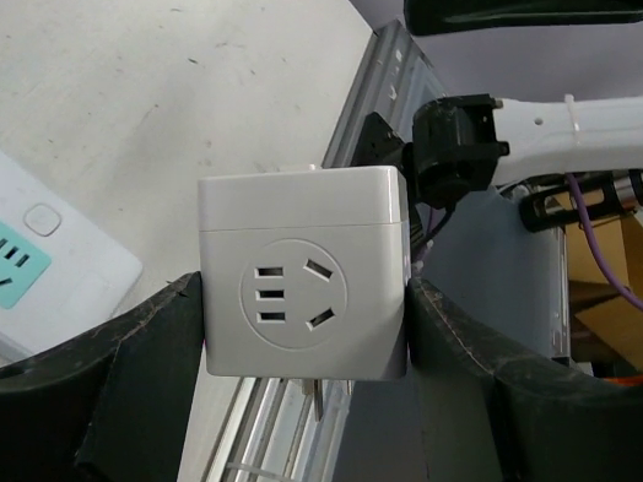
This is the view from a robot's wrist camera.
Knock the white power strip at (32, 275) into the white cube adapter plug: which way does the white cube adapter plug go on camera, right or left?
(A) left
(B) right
(B)

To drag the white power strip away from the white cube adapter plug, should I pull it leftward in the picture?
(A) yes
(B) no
(A)

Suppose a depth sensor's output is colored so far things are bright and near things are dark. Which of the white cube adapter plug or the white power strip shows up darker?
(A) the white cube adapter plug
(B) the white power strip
(A)

